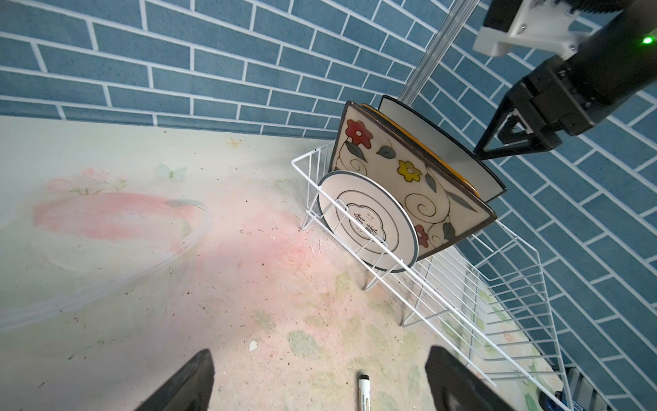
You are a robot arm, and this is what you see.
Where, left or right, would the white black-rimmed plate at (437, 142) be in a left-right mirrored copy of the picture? left
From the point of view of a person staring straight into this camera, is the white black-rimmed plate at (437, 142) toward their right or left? left
